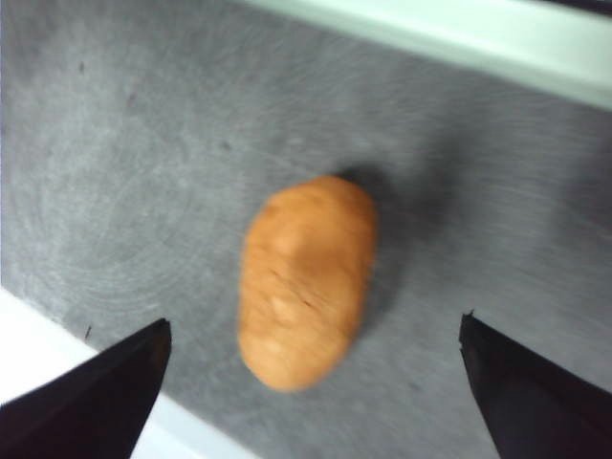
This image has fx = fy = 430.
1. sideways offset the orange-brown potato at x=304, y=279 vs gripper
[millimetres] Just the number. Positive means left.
4
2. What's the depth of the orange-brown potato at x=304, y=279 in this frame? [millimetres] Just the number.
163
